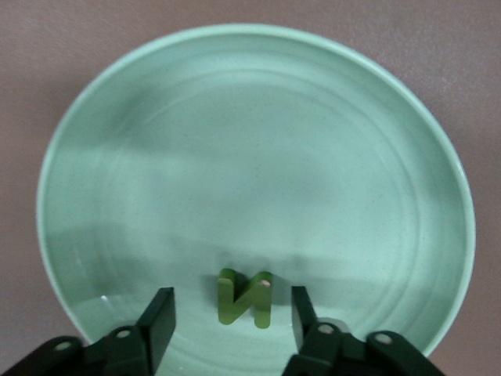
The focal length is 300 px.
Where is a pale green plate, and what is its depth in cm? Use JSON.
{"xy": [249, 149], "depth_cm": 14.6}
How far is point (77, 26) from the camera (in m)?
0.142
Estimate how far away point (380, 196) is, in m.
0.143
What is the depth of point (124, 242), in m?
0.167
